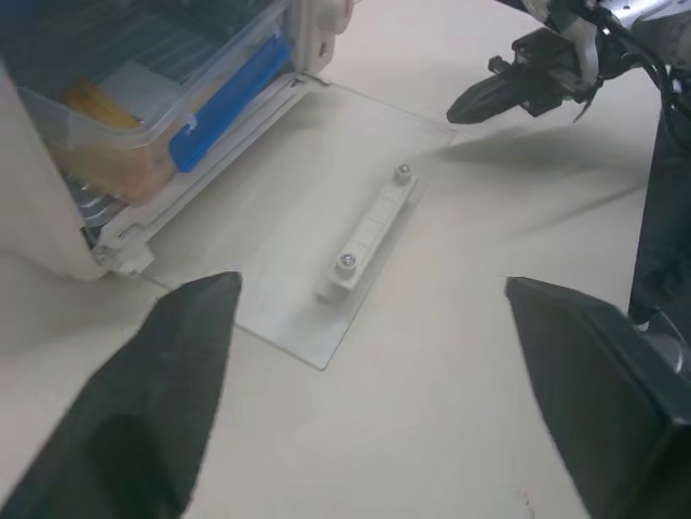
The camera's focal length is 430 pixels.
Determine whether the point at x=596, y=61 or the point at x=455, y=375 is closer to the camera. -> The point at x=455, y=375
Determine whether the point at x=326, y=293 or the point at x=542, y=224 is closer to the camera. -> The point at x=326, y=293
i need the depth for the point at x=286, y=134 -> 350 millimetres
How far off is the point at x=287, y=144 from whoever took this picture? -> 343 millimetres
Quick one: depth of the point at x=340, y=201? -> 314 millimetres
Determine the distance from the point at x=286, y=134 to the point at x=596, y=61. -> 247 millimetres
